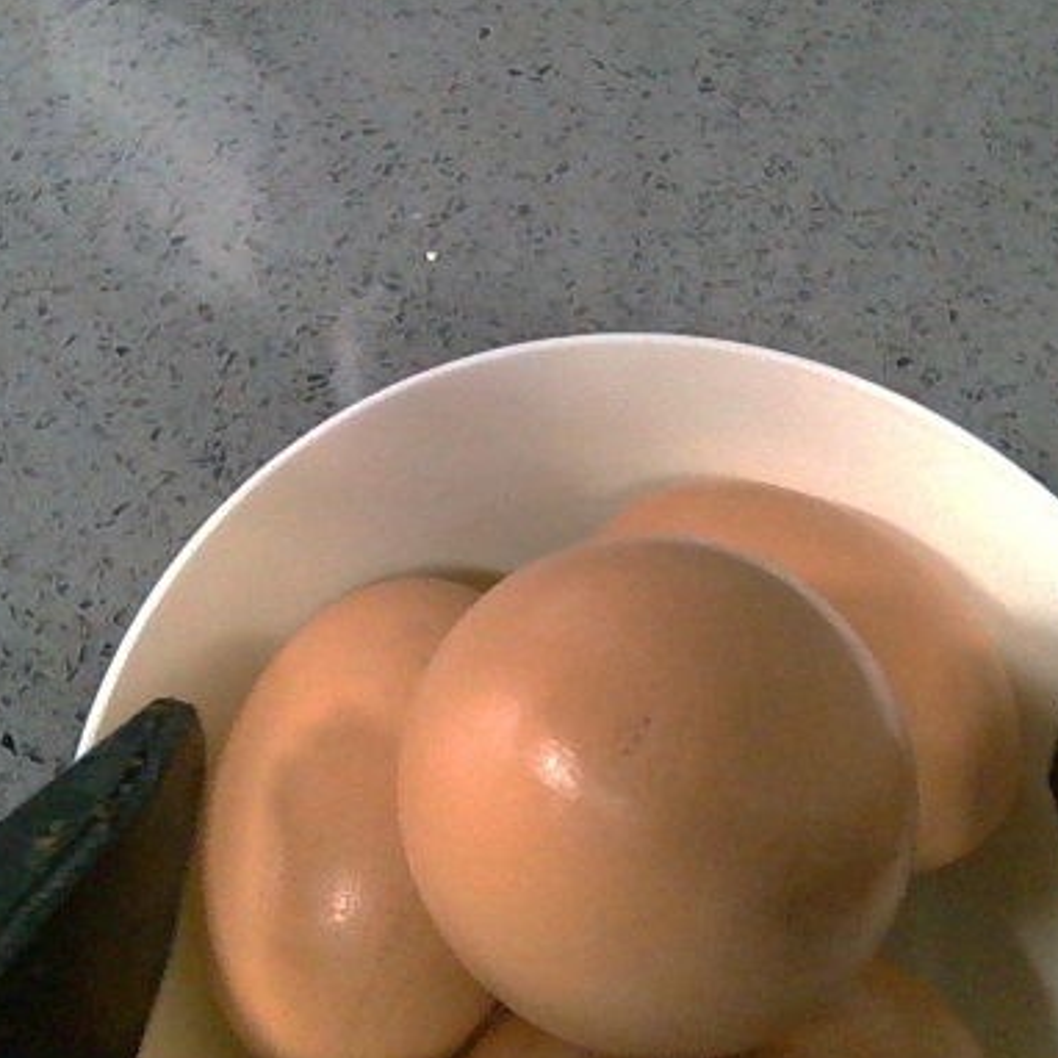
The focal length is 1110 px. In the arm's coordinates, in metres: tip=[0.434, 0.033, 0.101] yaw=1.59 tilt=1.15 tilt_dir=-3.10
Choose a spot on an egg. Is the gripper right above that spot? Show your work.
Egg: pixel (657, 763)
Going straight down, the gripper lands at: (606, 732)
Error right in the picture ≈ 0.003 m
Error up in the picture ≈ -0.012 m
Picture right, in the arm's axes = (cos(yaw), sin(yaw)) = (cos(1.59), sin(1.59)) = (-0.019, 1.000)
Picture up, in the arm's axes = (-sin(yaw), cos(yaw)) = (-1.000, -0.019)
Move = error right × picture right + error up × picture up = 0.003 × (-0.019, 1.000) + (-0.012) × (-1.000, -0.019) = (0.012, 0.003) m
New position = tip + move = (0.434, 0.033) + (0.012, 0.003) = (0.446, 0.036) m
Length of the move = √(0.012² + 0.003²) = 0.012 m
Lined up (within 0.02 m)? 0.012 < 0.02, so yes
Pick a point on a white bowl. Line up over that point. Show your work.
White bowl: pixel (491, 458)
Going straight down, the gripper lands at: (606, 732)
Error right in the picture ≈ -0.012 m
Error up in the picture ≈ 0.041 m
Picture right, in the arm's axes = (cos(yaw), sin(yaw)) = (cos(1.59), sin(1.59)) = (-0.019, 1.000)
Picture up, in the arm's axes = (-sin(yaw), cos(yaw)) = (-1.000, -0.019)
Move = error right × picture right + error up × picture up = -0.012 × (-0.019, 1.000) + 0.041 × (-1.000, -0.019) = (-0.041, -0.013) m
New position = tip + move = (0.434, 0.033) + (-0.041, -0.013) = (0.393, 0.020) m
Length of the move = √((-0.041)² + (-0.013)²) = 0.043 m
Lined up to begin with (within 0.02 m)? 0.043 ≥ 0.02, so no
